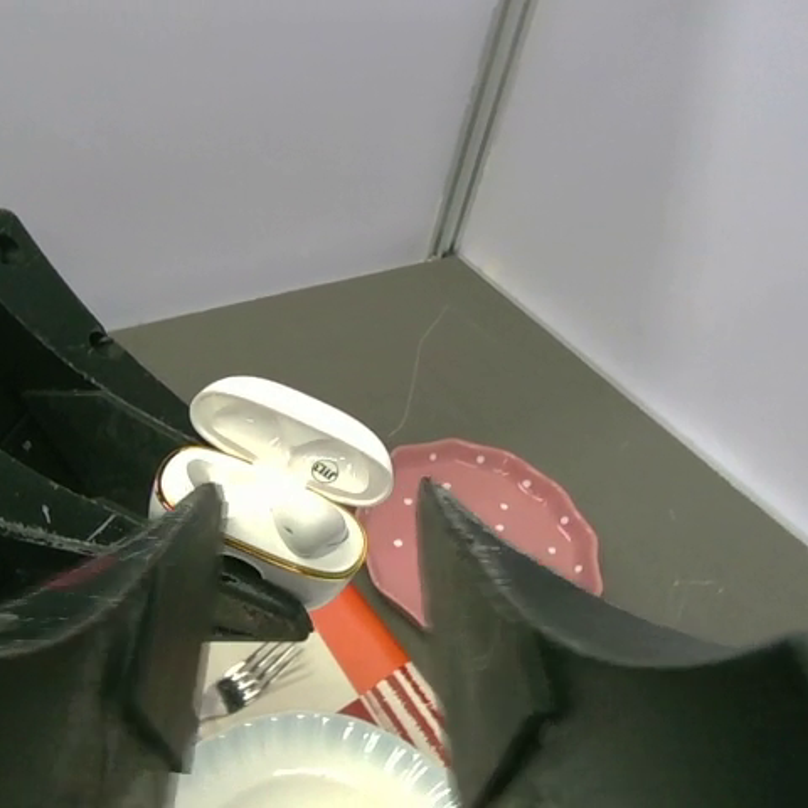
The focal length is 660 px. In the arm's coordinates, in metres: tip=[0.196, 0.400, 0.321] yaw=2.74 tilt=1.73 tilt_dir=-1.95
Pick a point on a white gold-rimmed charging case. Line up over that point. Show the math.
White gold-rimmed charging case: at (281, 446)
Where the gripper would land: (313, 525)
Gap right in the image: about -0.009 m
Gap up in the image: about 0.022 m
Image right, in the arm's axes = (cos(yaw), sin(yaw)) = (cos(2.74), sin(2.74)) = (-0.920, 0.391)
Image up, in the arm's axes = (-sin(yaw), cos(yaw)) = (-0.391, -0.920)
Move = gap right * image right + gap up * image up = -0.009 * (-0.920, 0.391) + 0.022 * (-0.391, -0.920) = (0.000, -0.024) m
Target = tip + move = (0.196, 0.400) + (0.000, -0.024) = (0.196, 0.376) m
Distance to move = sqrt(0.000^2 + (-0.024)^2) = 0.024 m
Lined up to begin with (within 0.02 m)? 0.024 >= 0.02, so no
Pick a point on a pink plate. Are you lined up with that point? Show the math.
Pink plate: at (510, 495)
Where the gripper would land: (313, 525)
Gap right in the image: about 0.205 m
Gap up in the image: about 0.278 m
Image right, in the arm's axes = (cos(yaw), sin(yaw)) = (cos(2.74), sin(2.74)) = (-0.920, 0.391)
Image up, in the arm's axes = (-sin(yaw), cos(yaw)) = (-0.391, -0.920)
Move = gap right * image right + gap up * image up = 0.205 * (-0.920, 0.391) + 0.278 * (-0.391, -0.920) = (-0.297, -0.176) m
Target = tip + move = (0.196, 0.400) + (-0.297, -0.176) = (-0.101, 0.224) m
Distance to move = sqrt((-0.297)^2 + (-0.176)^2) = 0.345 m
Lined up (within 0.02 m)? 0.345 >= 0.02, so no
